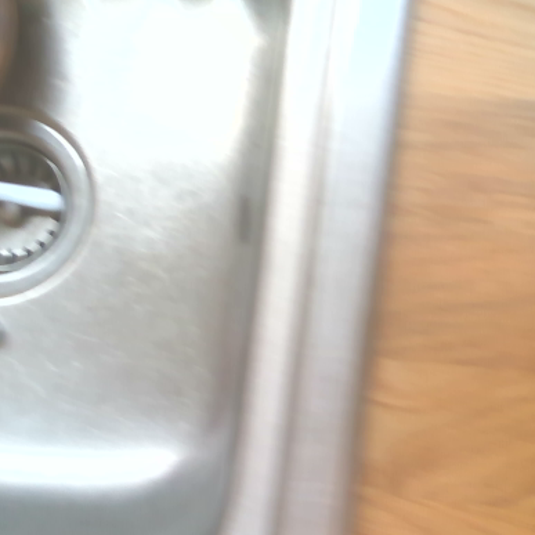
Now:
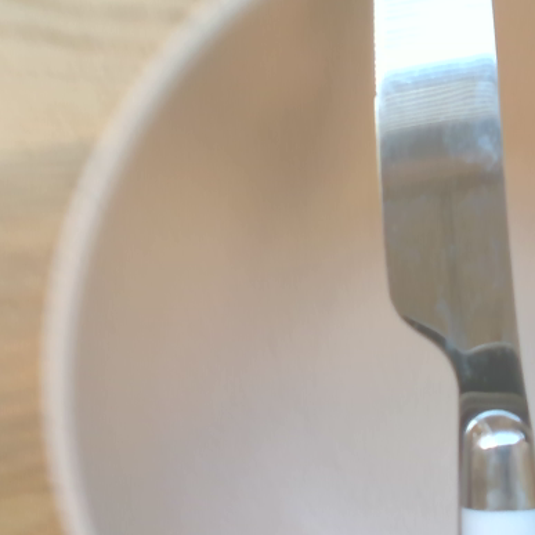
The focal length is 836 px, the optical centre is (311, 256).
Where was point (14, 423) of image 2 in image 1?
[446, 330]
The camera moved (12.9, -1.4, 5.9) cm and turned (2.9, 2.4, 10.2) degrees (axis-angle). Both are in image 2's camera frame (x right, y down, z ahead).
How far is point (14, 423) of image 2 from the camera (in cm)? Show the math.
Match in image 1: (446, 330)
Lens distortion: small
With the camera's turn undone = (446, 330) rotated by (-2.9, -2.4, -10.2) degrees = (426, 350)
Parallax in x = 426 - 14 = 412 px
Pixels from centre = 426 - 311 = 115 px
Depth = (focal length · move right - pixels from centre · move ahead) / parallax = (836 · 12.9 - 115 · 5.9) / 412 = (10784.4 - 678.5) / 412 = 10105.9 / 412 = 24.5 cm
